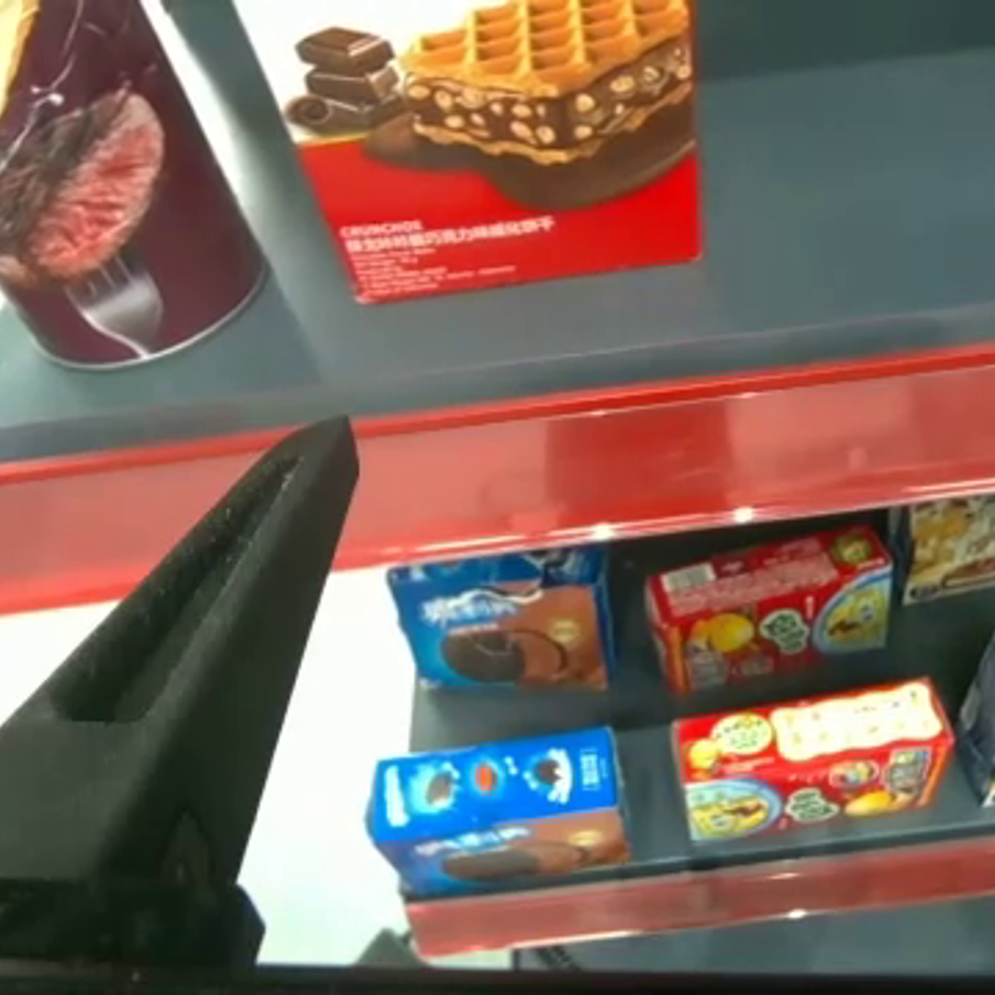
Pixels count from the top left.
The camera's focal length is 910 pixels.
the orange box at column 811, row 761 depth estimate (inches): 17.7
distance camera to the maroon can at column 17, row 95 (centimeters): 17.4
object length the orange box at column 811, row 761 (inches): 5.4
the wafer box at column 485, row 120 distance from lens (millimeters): 195
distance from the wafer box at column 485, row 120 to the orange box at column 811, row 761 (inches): 13.8
